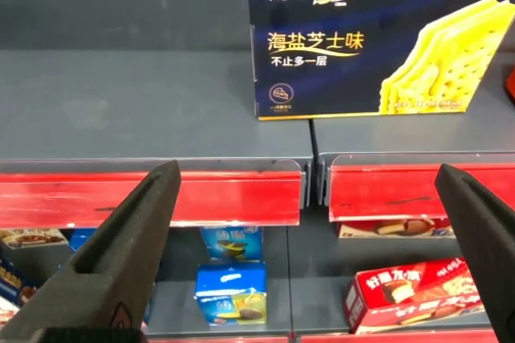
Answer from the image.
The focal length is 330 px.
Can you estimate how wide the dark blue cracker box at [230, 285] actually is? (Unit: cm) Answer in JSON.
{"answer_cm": 9.3}
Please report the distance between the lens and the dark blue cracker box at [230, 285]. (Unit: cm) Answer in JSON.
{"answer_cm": 45.2}
